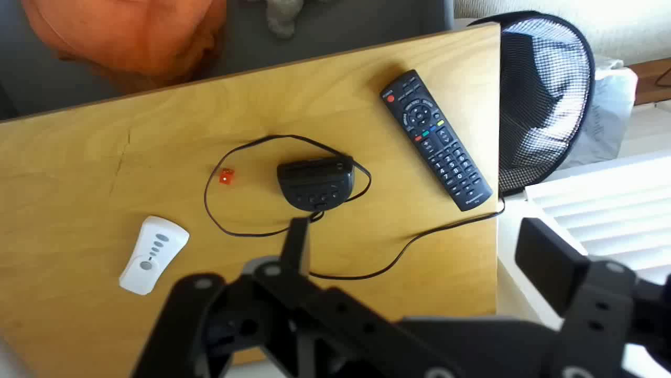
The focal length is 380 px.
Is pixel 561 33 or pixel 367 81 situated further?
pixel 561 33

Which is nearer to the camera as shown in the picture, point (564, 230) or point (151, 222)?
point (151, 222)

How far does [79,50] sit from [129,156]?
0.17 meters

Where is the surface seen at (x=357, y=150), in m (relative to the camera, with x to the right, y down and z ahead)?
(0.027, -0.055, 0.525)

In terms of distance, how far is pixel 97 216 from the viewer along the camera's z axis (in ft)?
1.78

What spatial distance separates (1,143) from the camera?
1.581 ft

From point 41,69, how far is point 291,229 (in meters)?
0.75

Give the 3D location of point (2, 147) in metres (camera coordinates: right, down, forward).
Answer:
(-0.422, -0.054, 0.485)

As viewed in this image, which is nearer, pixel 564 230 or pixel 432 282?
pixel 432 282

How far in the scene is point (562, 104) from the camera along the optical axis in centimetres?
93.5

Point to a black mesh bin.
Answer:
(544, 100)

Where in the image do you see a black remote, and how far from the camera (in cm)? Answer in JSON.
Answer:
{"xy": [437, 142], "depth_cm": 50.8}

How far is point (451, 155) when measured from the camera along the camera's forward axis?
0.52 m

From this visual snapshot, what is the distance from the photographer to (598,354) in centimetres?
7.4

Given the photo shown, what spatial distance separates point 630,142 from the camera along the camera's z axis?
1.21m

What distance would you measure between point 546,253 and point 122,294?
0.65 metres

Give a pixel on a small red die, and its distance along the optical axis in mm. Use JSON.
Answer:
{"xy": [226, 176], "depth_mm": 523}

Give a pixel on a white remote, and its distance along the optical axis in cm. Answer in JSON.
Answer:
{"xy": [153, 254], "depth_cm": 55.3}

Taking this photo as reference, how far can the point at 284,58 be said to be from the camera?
0.66 metres

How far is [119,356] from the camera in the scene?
687 mm

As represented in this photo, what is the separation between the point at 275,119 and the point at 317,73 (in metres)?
0.08
